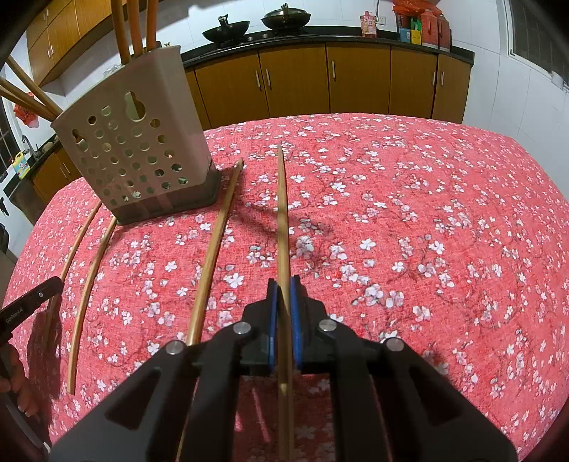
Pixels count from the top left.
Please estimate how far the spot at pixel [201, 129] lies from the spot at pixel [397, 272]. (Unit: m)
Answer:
That's roughly 0.199 m.
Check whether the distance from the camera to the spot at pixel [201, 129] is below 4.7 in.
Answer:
No
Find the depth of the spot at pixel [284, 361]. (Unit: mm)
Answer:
99 mm or so.
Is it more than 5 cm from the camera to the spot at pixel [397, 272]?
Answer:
Yes
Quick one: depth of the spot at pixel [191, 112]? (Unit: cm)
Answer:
15.6 cm or so.
